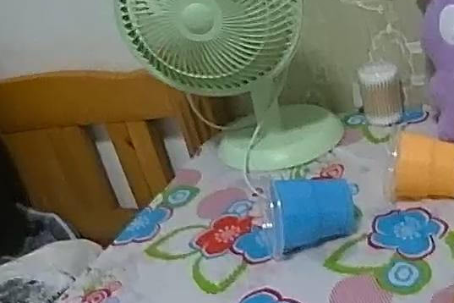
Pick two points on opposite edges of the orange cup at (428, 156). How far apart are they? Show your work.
True span ~ 6.2 cm
Edges: (428, 135), (428, 197)
Span in pixels = 197 - 135 = 62 px
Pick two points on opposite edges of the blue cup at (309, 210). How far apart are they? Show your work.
True span ~ 6.3 cm
Edges: (309, 179), (309, 246)
Span in pixels = 246 - 179 = 67 px
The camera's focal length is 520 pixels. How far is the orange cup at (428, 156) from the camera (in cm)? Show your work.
Depth = focal length * true span / span in pixels = 520 * 6.2 / 62 = 52.0 cm
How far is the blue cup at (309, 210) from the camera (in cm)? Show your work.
Depth = focal length * true span / span in pixels = 520 * 6.3 / 67 = 48.9 cm
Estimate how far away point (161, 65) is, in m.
0.61
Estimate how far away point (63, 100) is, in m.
0.94
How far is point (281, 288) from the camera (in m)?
0.46
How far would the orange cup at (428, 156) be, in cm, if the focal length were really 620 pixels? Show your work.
Depth = focal length * true span / span in pixels = 620 * 6.2 / 62 = 62.0 cm
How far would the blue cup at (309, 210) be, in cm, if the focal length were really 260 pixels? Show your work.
Depth = focal length * true span / span in pixels = 260 * 6.3 / 67 = 24.4 cm
